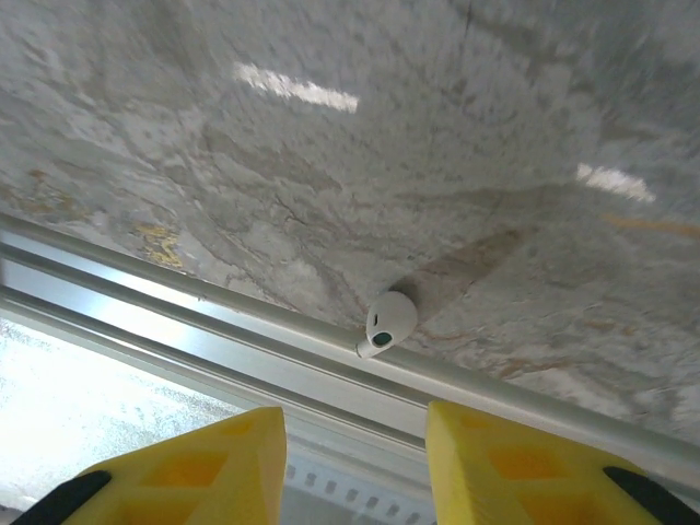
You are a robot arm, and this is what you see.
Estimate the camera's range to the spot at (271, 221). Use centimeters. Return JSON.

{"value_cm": 12.0}

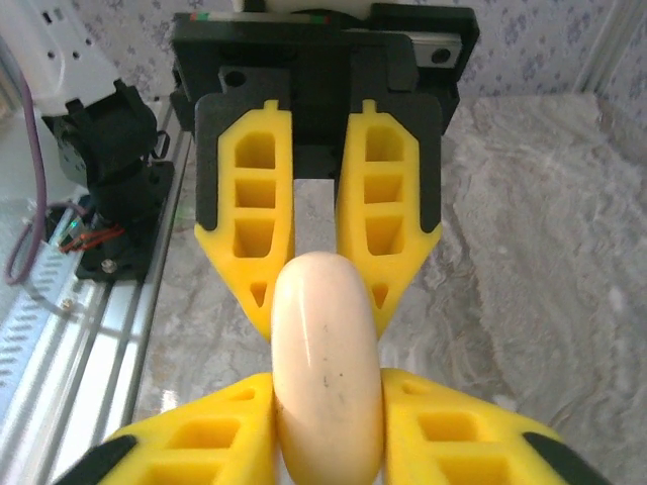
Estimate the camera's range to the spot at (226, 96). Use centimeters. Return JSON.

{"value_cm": 10.8}

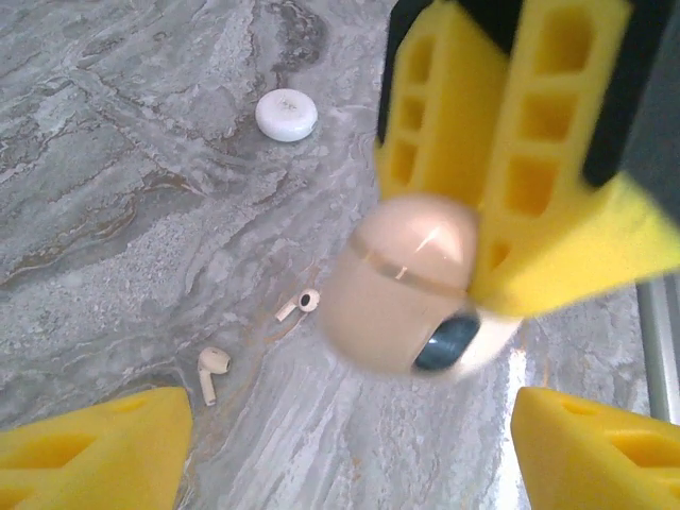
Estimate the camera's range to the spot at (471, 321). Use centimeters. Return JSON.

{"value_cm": 8.9}

